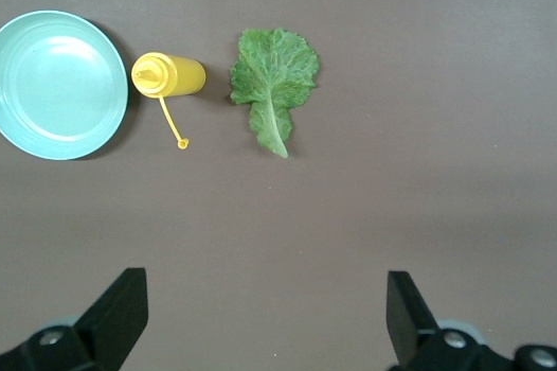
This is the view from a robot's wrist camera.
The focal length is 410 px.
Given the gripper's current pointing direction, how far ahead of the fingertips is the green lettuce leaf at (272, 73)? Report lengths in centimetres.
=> Close to 39.3cm.
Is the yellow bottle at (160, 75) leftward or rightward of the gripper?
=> I'm going with left.
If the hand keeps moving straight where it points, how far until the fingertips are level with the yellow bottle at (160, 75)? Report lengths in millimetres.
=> 263mm or so.
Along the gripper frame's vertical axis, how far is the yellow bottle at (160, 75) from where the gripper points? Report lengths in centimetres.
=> Move the gripper 8.6cm up.
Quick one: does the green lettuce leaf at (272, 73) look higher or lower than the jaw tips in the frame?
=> In the frame, the green lettuce leaf at (272, 73) appears higher than the jaw tips.
